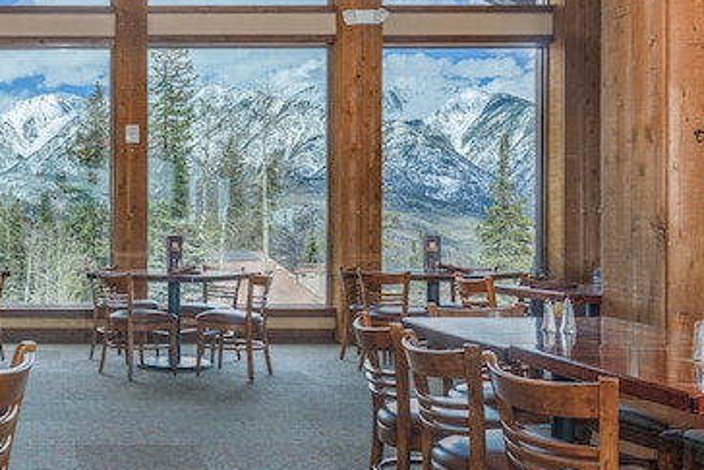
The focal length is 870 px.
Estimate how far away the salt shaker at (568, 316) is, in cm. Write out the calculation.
Edge pixels: (569, 298), (566, 334)
True size ≈ 14.1 cm
Size in the image = sqrt((569 - 566)^2 + (334 - 298)^2) = 36 px
Depth = focal length * true size / size in the image = 870 * 14.1 / 36 = 340.8 cm
